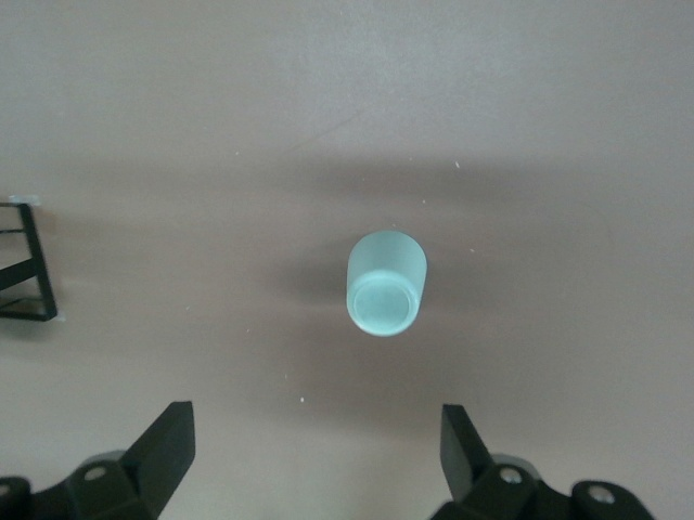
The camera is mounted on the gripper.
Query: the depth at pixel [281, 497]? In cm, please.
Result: 53.0 centimeters
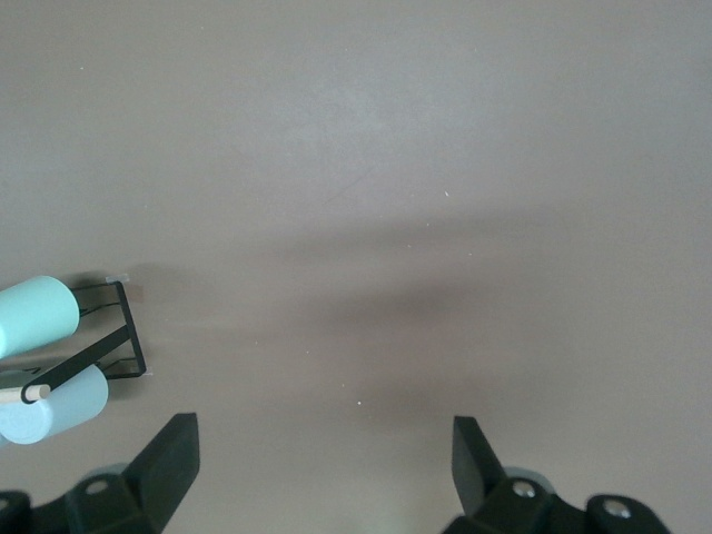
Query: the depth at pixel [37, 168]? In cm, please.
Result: 52.8 centimeters
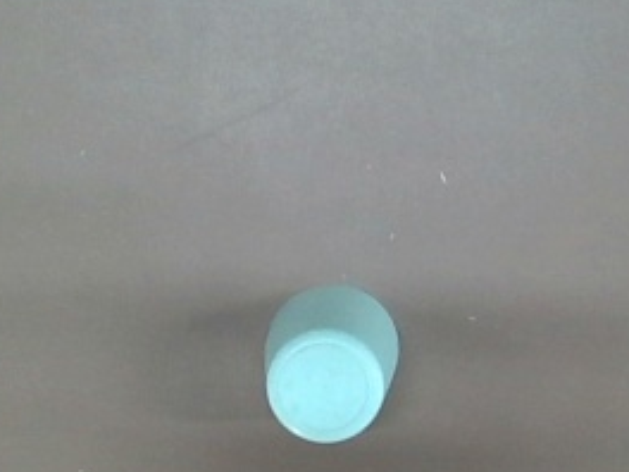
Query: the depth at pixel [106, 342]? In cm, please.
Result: 52.9 centimeters
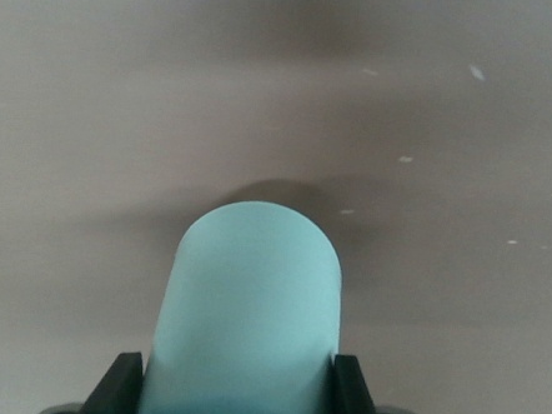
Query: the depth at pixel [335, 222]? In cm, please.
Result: 21.5 centimeters
